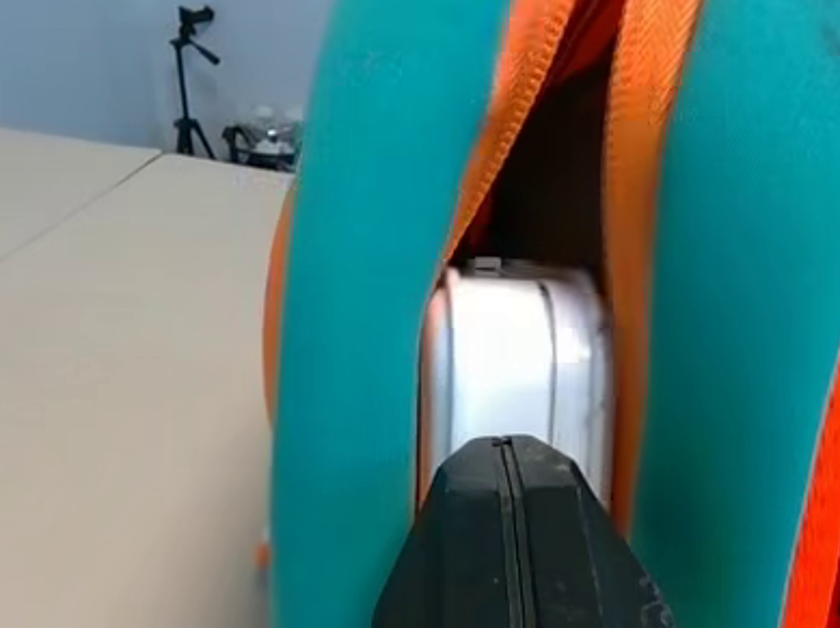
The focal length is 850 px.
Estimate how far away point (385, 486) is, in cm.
11.1
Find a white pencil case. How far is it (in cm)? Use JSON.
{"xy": [517, 357], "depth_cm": 10.8}
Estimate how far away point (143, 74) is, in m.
2.245
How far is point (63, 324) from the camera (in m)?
0.460
